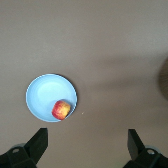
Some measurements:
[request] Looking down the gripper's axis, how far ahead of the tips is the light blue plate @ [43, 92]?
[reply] 387 mm
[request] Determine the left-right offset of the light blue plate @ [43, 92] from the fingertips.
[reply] left: 206 mm
